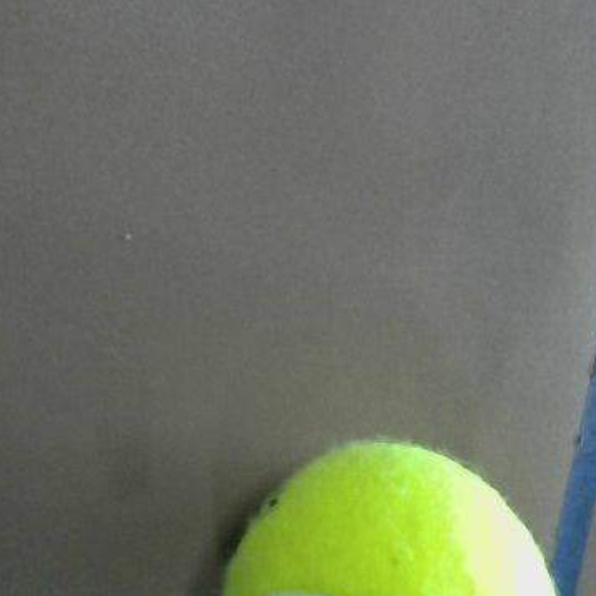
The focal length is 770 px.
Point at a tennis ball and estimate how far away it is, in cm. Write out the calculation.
Location: (383, 526)
Opposite edges: (250, 526), (523, 526)
Apparent span = 523 − 250 = 273 px
Real span ≈ 5.5 cm
Distance = focal length × real span / apparent span = 770 × 5.5 / 273 = 15.5 cm
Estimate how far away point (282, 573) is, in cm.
14.3
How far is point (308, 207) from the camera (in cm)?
19.2
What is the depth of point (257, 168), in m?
0.188
